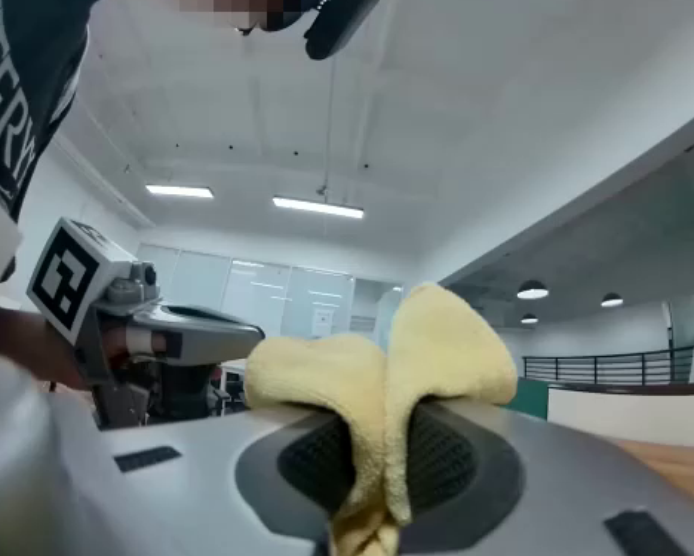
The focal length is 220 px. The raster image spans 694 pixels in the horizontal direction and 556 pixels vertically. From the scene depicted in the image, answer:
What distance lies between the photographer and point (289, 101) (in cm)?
233.9

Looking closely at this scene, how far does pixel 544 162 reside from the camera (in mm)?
1196

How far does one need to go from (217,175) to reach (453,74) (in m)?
3.820

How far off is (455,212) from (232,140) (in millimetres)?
3457

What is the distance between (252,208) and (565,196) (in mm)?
4473

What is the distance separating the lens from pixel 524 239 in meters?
1.512

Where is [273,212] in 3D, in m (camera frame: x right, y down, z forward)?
(-1.369, -1.183, 4.037)

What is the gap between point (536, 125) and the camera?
125.1 centimetres

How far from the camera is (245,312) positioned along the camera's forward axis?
11.734 feet

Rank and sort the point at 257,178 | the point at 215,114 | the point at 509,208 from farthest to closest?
the point at 257,178, the point at 215,114, the point at 509,208

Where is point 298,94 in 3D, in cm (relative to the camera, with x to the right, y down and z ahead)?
(-65.4, -215.7, 223.3)

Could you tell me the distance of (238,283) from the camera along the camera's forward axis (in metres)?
3.681

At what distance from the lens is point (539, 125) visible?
1.218m

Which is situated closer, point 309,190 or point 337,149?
point 337,149

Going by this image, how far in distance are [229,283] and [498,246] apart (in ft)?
12.764

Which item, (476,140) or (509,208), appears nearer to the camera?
(509,208)

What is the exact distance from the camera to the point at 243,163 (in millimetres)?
3256

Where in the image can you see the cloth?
(395, 371)
